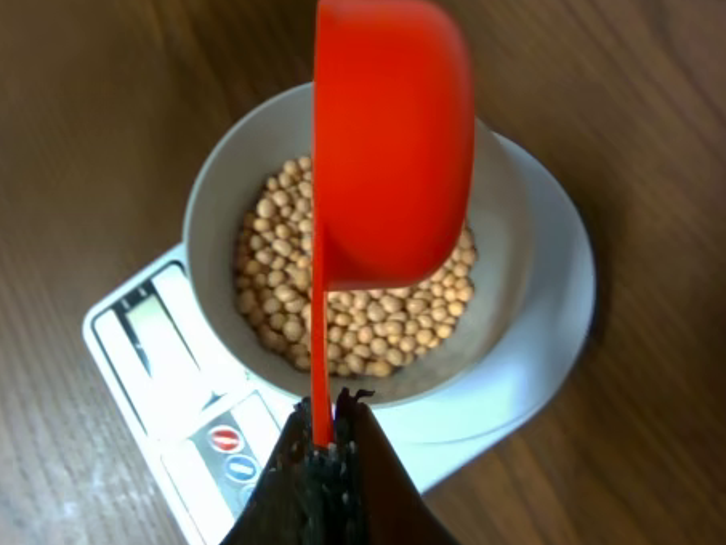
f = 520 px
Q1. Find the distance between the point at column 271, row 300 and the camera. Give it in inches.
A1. The camera is 7.9 in from the point at column 271, row 300.

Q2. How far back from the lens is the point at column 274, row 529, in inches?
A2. Roughly 2.4 in from the viewpoint.

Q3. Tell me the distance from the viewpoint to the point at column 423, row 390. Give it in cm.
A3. Around 17.3 cm.

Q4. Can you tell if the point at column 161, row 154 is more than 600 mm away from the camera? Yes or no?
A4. No

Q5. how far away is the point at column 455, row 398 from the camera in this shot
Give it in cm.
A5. The depth is 21.1 cm.

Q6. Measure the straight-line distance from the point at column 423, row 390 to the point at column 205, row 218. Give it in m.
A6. I get 0.098 m.

